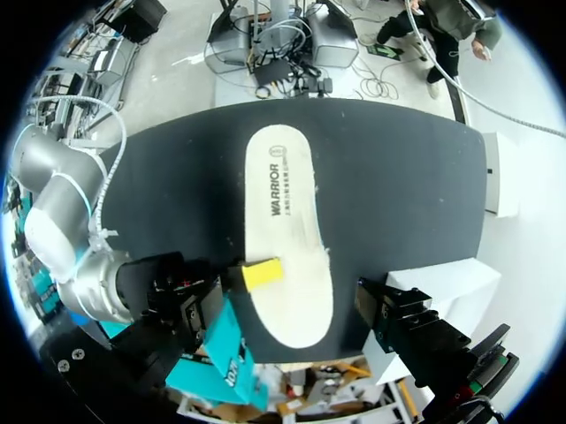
- How much distance separates the camera from the spot at pixel (312, 330)?
- It's about 7.1 inches away.
- Determine whether the spot at pixel (416, 193) is positioned farther from the camera than the spot at pixel (292, 130). (Y/N)
- Y
- Figure out the depth difference between the spot at pixel (218, 93) and the closer spot at pixel (305, 301)
- 26.1 inches.
- Report the depth value at the spot at pixel (179, 157).
- I'd say 12.3 inches.
- Let me know the depth of the spot at pixel (340, 226).
- About 13.6 inches from the camera.
- How far apart, point to point, are the spot at pixel (305, 301) and the spot at pixel (312, 330)?
- Looks like 1.6 inches.
